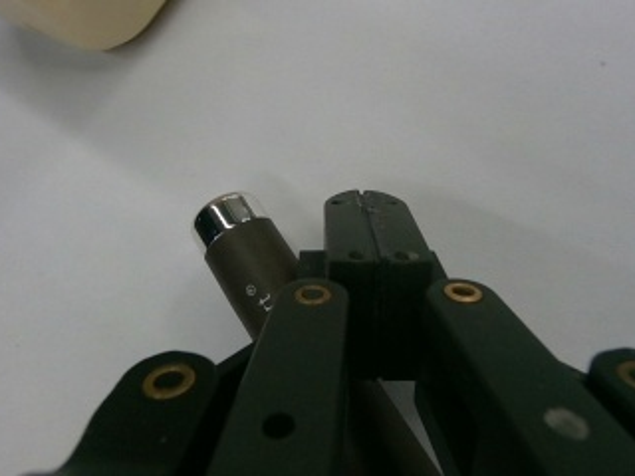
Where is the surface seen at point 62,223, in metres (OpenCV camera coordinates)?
(-0.082, -0.005, 0.141)

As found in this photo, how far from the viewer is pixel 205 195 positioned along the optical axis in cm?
13.1

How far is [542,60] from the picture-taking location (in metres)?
0.118

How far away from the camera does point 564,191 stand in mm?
106

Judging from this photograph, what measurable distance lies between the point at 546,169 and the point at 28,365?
0.155 metres

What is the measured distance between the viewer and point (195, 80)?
146mm

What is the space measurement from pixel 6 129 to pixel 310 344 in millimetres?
159

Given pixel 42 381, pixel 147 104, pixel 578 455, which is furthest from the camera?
pixel 147 104

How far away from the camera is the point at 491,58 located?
0.401 feet

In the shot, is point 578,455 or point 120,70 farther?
point 120,70

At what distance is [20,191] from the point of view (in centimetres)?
14.9

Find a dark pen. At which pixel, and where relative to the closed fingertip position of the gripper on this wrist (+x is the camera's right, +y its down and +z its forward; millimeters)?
(243, 260), offset (-28, -2, -19)

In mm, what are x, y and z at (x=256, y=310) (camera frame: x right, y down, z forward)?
(-12, 15, 90)

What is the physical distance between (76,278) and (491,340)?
4.81 inches

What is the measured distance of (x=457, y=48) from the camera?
0.126 metres

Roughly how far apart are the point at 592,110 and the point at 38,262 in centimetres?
16.8

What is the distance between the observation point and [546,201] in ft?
0.351

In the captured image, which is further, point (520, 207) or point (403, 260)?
point (520, 207)
